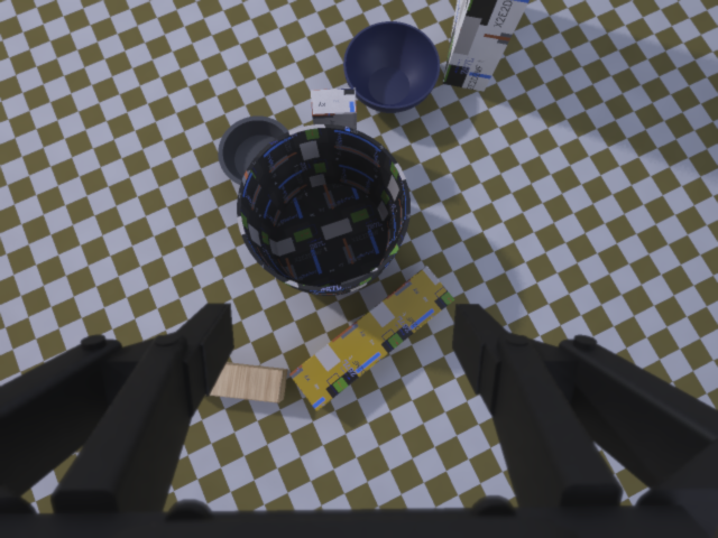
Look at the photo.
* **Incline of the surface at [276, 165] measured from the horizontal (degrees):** 87 degrees
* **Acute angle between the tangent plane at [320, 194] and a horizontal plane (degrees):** 0 degrees
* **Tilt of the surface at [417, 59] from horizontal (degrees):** 50 degrees
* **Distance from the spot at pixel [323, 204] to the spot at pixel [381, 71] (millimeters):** 141 millimeters
